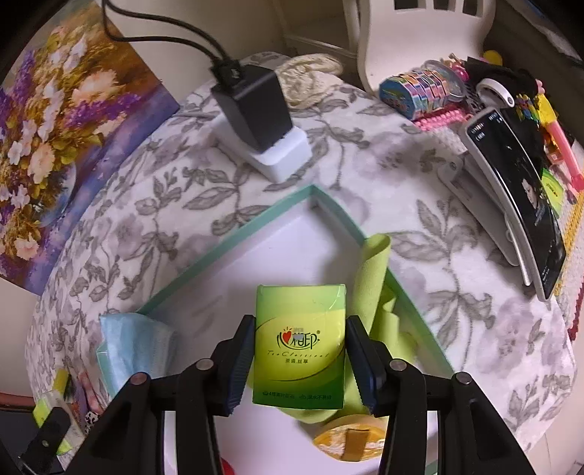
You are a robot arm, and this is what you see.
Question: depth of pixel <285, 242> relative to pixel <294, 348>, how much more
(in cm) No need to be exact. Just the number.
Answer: 8

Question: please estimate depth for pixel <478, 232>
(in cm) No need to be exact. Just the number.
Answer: 15

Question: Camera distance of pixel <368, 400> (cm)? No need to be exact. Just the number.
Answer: 6

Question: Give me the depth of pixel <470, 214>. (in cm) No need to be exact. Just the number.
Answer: 15

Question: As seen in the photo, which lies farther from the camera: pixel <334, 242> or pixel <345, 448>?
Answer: pixel <334, 242>

